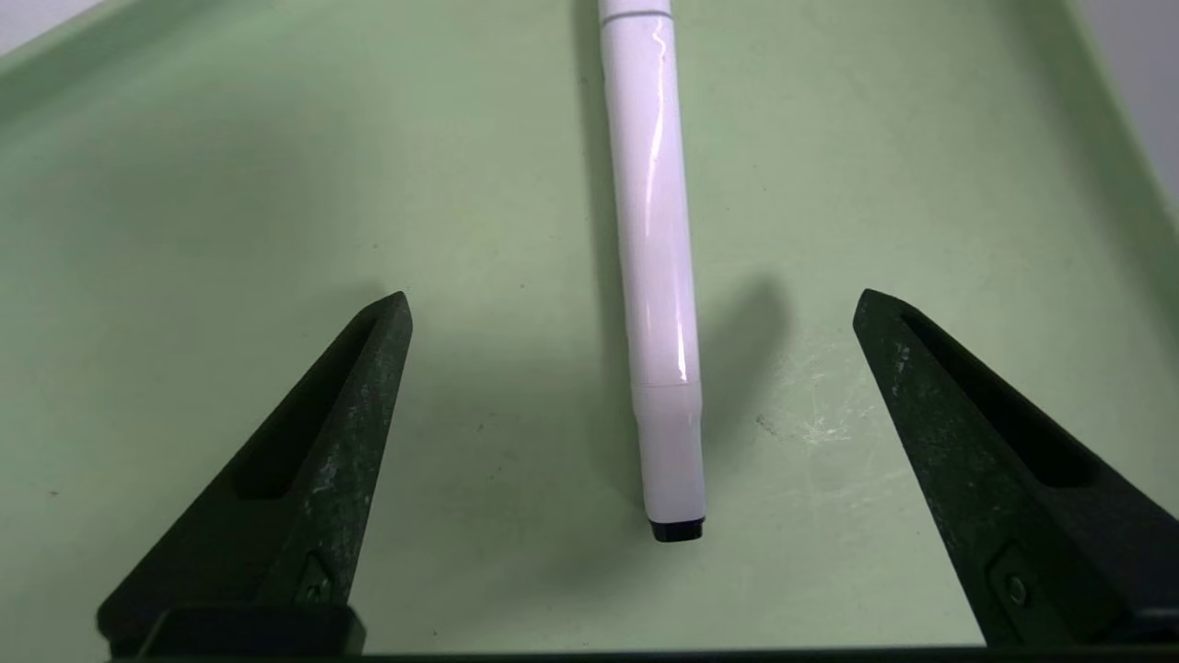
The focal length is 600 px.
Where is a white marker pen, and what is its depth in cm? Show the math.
Location: (653, 257)
Edge pixels: (622, 272), (692, 266)
Size in pixels = sqrt((692 - 622)**2 + (272 - 266)**2) = 70 px
Real size ~ 1.5 cm
Distance from the camera = focal length * real size / size in pixels = 600 * 1.5 / 70 = 12.9 cm
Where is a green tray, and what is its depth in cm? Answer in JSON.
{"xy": [184, 229], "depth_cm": 13.5}
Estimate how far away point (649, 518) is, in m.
0.136
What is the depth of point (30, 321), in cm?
13.4
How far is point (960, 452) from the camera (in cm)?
8.8
